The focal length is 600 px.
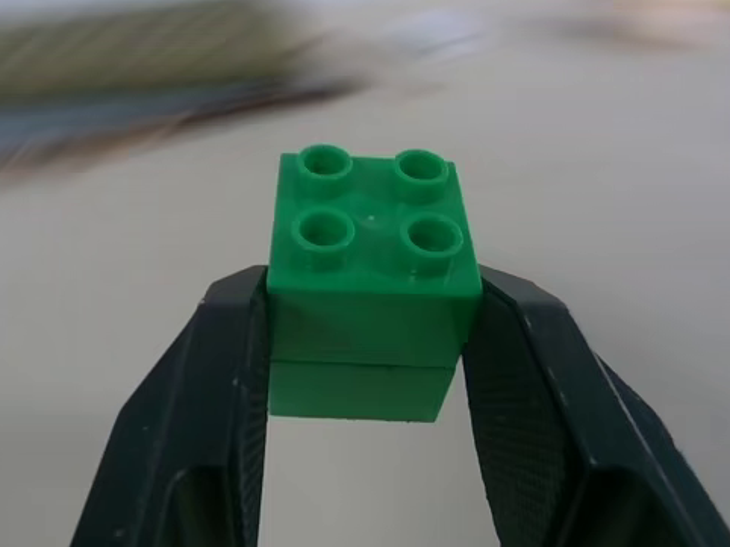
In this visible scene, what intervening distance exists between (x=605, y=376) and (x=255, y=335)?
4.1 centimetres

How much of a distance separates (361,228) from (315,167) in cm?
1.4

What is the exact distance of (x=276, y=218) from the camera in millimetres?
94

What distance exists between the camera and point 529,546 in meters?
0.071

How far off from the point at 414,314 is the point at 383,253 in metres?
0.010

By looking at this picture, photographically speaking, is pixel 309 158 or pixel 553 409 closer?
pixel 553 409

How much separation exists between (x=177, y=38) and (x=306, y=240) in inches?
12.42

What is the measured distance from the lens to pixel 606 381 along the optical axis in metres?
0.068

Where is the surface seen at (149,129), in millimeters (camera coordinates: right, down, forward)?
(-124, -83, 331)

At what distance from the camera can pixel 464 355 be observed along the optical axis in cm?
9.7

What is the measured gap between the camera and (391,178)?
10.1 cm

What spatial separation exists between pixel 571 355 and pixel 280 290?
0.039 meters

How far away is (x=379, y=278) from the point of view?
0.088 meters

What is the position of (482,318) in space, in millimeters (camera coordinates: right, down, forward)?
(17, 7, 89)

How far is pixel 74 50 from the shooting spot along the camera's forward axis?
33.5 centimetres

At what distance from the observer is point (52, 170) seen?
28.9 centimetres

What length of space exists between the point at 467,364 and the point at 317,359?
0.078 ft

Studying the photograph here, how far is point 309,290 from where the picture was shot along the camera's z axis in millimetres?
86

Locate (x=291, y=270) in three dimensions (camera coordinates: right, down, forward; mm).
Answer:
(-11, 0, 87)
